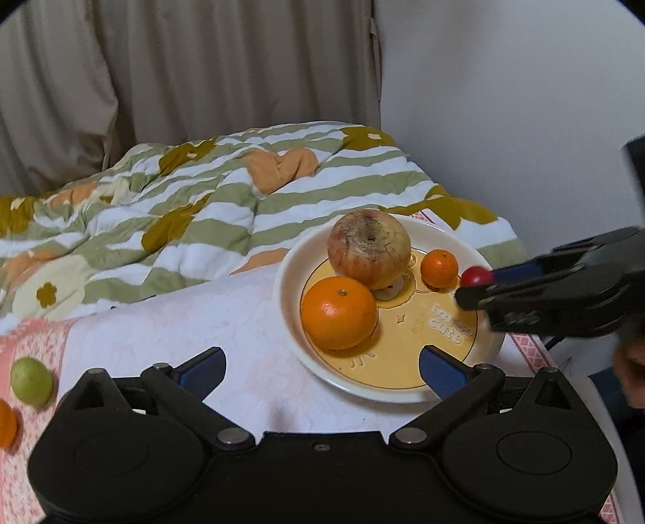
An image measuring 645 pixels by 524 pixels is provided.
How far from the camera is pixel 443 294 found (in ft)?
0.894

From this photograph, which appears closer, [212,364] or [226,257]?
[212,364]

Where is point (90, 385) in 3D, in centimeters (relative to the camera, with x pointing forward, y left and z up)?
(7.4, 7.8, -3.5)

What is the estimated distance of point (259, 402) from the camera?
21.5 cm

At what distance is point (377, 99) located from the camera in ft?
3.738

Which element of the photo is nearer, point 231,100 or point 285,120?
point 231,100

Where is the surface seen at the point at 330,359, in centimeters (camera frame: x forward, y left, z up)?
(23.2, -0.6, -6.1)

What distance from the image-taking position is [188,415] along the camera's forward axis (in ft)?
0.225

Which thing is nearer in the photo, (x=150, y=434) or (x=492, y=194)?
(x=150, y=434)

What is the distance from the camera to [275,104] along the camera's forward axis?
117.2cm

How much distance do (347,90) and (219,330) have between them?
1.337 meters

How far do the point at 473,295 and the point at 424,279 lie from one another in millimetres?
84

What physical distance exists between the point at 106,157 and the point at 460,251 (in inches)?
53.46

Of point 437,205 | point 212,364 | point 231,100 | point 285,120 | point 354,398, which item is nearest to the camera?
point 212,364

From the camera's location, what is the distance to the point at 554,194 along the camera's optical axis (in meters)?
0.530

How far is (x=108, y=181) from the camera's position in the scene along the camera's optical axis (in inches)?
33.25

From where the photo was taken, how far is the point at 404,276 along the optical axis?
291 mm

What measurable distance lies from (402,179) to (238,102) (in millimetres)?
846

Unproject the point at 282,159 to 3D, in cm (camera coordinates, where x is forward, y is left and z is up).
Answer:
(82.2, 11.7, 35.5)

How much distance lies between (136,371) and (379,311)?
0.757ft

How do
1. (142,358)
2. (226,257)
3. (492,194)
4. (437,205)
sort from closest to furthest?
(142,358) → (437,205) → (226,257) → (492,194)

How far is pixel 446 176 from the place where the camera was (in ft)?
3.016

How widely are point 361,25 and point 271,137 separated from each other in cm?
64.4
